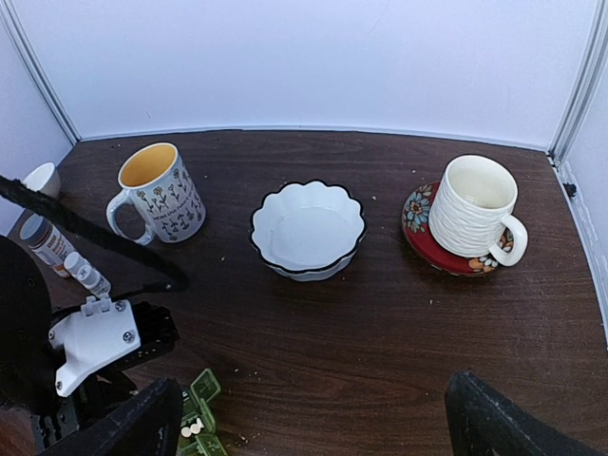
distance between point (440, 159) and point (310, 273) (inches):
12.0
d(point (414, 260), point (455, 120)) (inches):
12.2
point (172, 107) or point (455, 120) farther away:
point (172, 107)
